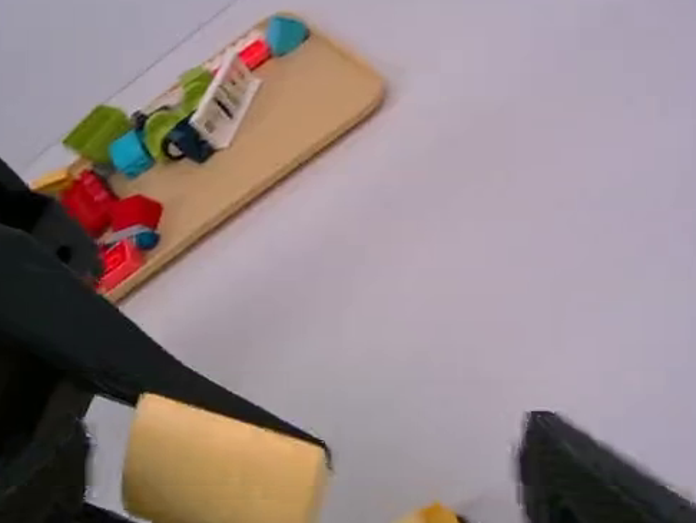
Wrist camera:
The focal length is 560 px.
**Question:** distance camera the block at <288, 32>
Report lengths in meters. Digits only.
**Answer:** 0.578

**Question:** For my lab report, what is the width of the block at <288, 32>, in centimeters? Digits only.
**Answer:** 4.4

